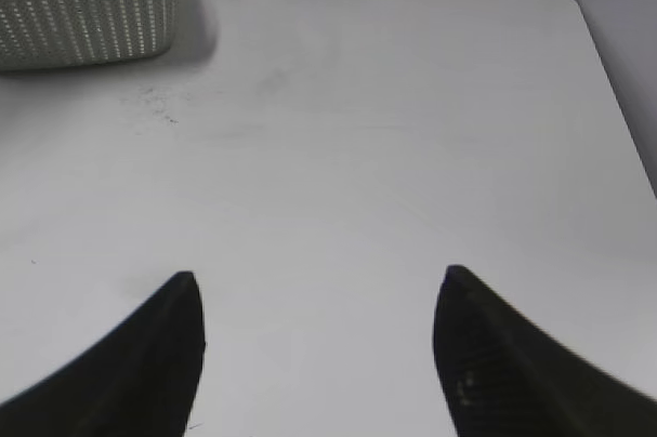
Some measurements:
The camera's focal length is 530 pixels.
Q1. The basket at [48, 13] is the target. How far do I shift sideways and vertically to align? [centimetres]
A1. 20.4 cm to the left; 3.5 cm up

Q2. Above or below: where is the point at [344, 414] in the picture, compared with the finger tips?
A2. Below

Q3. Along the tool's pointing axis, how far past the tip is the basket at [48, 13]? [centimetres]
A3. Roughly 34.1 cm

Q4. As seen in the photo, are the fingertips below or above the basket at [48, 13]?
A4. Below

